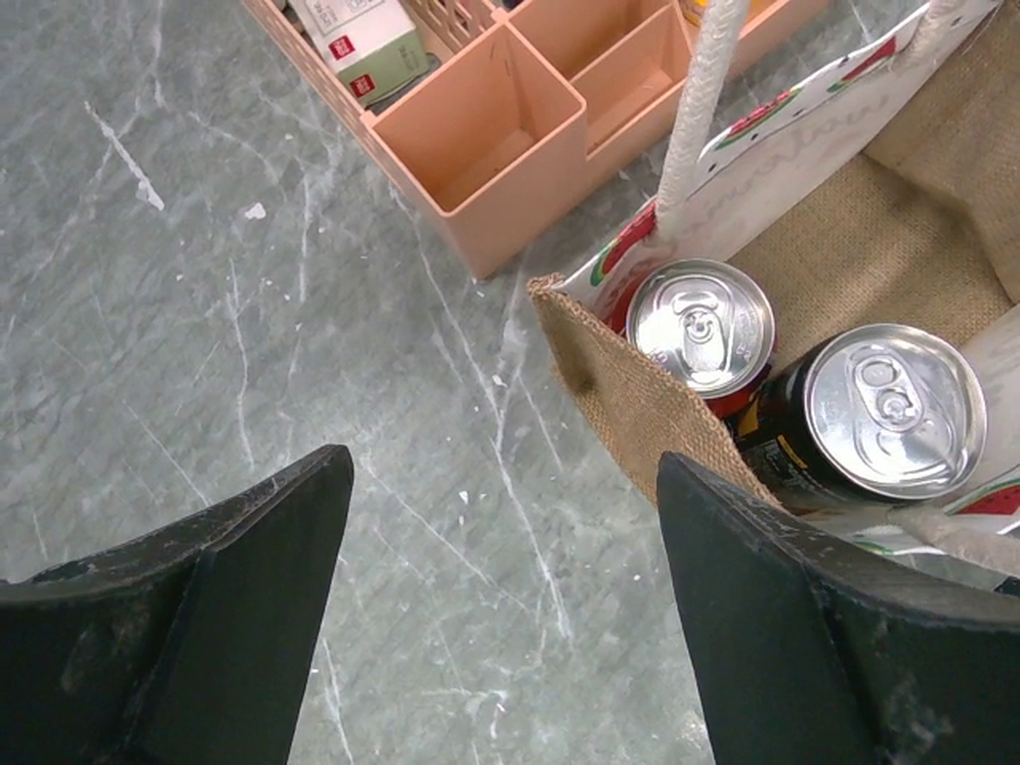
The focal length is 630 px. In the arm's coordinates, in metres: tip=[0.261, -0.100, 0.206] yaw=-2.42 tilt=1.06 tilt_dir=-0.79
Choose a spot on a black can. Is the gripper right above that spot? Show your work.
Black can: at (872, 421)
Going straight down, the gripper lands at: (555, 488)
Error right in the image ≈ 0.104 m
Error up in the image ≈ 0.017 m
Image right, in the arm's axes = (cos(yaw), sin(yaw)) = (cos(-2.42), sin(-2.42)) = (-0.751, -0.661)
Image up, in the arm's axes = (-sin(yaw), cos(yaw)) = (0.661, -0.751)
Move = error right · image right + error up · image up = 0.104 · (-0.751, -0.661) + 0.017 · (0.661, -0.751) = (-0.067, -0.082) m
New position = tip + move = (0.261, -0.100) + (-0.067, -0.082) = (0.194, -0.182) m
Length of the move = √((-0.067)² + (-0.082)²) = 0.106 m
Lined up (within 0.02 m)? 0.106 ≥ 0.02, so no
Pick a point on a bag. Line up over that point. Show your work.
Bag: at (898, 231)
Going straight down, the gripper lands at: (555, 488)
Error right in the image ≈ 0.188 m
Error up in the image ≈ 0.136 m
Image right, in the arm's axes = (cos(yaw), sin(yaw)) = (cos(-2.42), sin(-2.42)) = (-0.751, -0.661)
Image up, in the arm's axes = (-sin(yaw), cos(yaw)) = (0.661, -0.751)
Move = error right · image right + error up · image up = 0.188 · (-0.751, -0.661) + 0.136 · (0.661, -0.751) = (-0.051, -0.226) m
New position = tip + move = (0.261, -0.100) + (-0.051, -0.226) = (0.210, -0.326) m
Length of the move = √((-0.051)² + (-0.226)²) = 0.232 m
Lined up already (within 0.02 m)? 0.232 ≥ 0.02, so no
